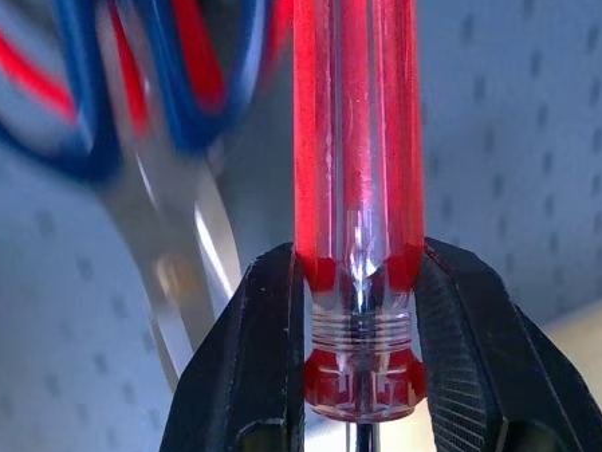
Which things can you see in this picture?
I can see a red screwdriver, a pair of scissors, dark gripper fingers and a grey surface with small dark marks.

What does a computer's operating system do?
It manages the computer's hardware and lets other programs run on it.

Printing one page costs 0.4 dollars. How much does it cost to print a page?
0.4 dollars.

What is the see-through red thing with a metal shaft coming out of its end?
It looks like a screwdriver with a translucent red handle.

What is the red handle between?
Between the two dark gripper fingers.

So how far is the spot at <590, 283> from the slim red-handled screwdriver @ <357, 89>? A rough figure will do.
Approx. 22cm.

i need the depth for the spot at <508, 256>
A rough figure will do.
Approx. 23cm.

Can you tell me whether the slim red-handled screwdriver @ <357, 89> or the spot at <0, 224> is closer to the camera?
The slim red-handled screwdriver @ <357, 89>.

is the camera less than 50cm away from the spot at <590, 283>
Yes.

